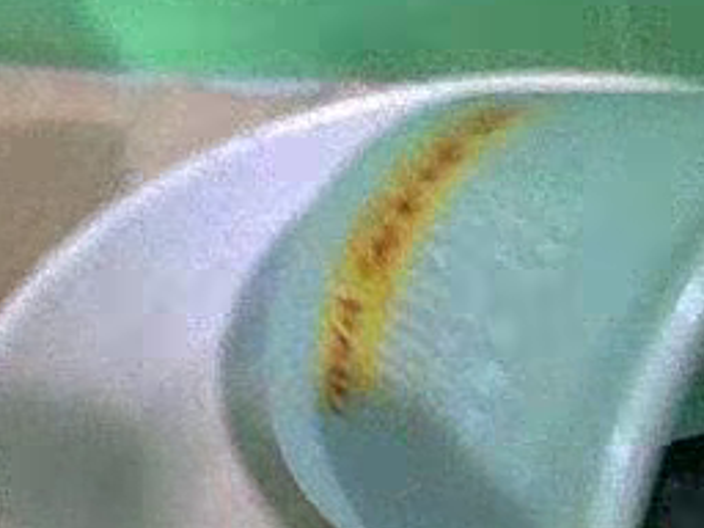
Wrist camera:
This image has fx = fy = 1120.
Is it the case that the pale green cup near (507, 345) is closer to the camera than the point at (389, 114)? yes
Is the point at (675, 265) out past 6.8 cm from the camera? yes
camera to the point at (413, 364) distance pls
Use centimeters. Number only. 12.3
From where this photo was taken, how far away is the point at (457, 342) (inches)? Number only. 4.6
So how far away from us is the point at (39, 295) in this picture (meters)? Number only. 0.169
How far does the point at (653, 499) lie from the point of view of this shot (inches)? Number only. 3.6
